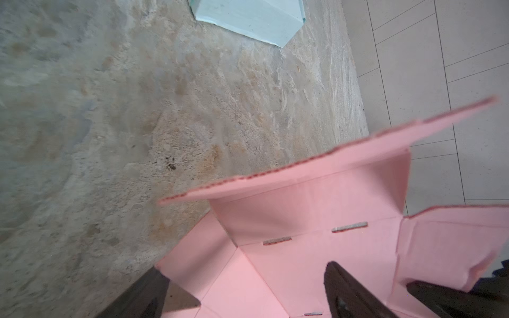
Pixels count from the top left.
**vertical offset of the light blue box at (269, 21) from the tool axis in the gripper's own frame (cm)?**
14.0cm up.

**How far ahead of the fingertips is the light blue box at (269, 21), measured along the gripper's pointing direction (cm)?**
Approximately 20.4cm.

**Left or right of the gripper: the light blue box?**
Right.

